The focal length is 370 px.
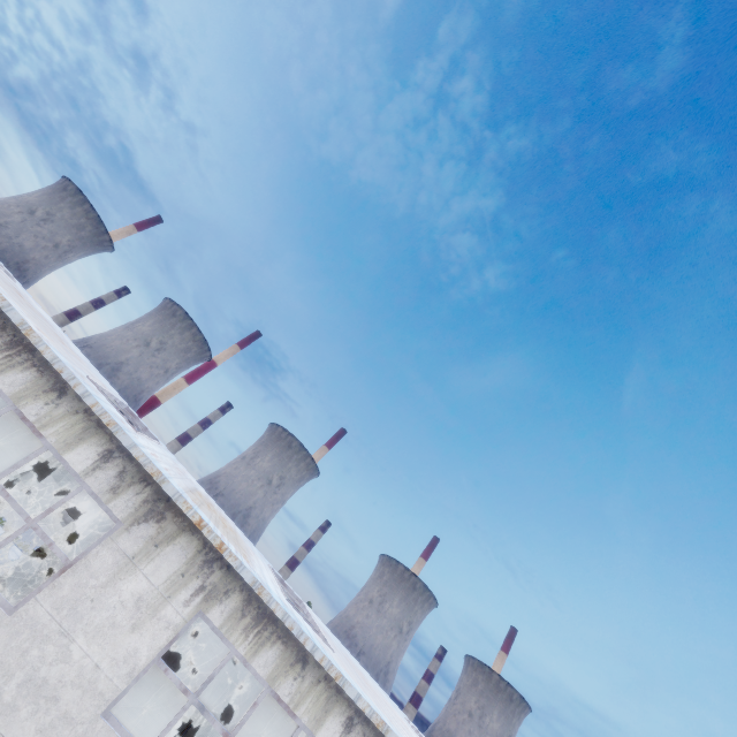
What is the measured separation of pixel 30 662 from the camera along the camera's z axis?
21.4 feet

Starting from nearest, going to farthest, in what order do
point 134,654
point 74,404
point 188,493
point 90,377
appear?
point 134,654 < point 74,404 < point 188,493 < point 90,377

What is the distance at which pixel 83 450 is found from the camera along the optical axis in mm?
7836

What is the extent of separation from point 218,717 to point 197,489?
1611cm

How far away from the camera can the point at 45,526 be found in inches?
1206

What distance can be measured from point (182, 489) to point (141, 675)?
11.4ft

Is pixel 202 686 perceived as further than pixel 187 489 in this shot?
No

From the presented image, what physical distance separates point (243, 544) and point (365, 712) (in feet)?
19.0

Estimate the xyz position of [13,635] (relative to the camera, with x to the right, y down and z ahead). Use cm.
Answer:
(-632, 474, 655)

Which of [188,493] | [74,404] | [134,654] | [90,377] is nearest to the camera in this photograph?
[134,654]

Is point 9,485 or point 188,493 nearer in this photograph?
point 188,493

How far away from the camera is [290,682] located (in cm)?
803

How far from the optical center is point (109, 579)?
7340mm

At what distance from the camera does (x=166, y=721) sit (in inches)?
734

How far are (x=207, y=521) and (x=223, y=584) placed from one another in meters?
1.39

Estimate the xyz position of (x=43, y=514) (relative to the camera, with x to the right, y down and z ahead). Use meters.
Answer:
(-6.43, 2.88, 7.29)

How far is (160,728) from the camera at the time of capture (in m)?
18.5

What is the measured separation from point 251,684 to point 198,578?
18.4m

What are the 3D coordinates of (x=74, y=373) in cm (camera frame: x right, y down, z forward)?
(-642, 11, 805)

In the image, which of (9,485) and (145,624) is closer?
(145,624)

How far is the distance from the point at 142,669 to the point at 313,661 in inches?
136

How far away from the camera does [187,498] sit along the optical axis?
838 centimetres

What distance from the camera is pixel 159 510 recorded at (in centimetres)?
805
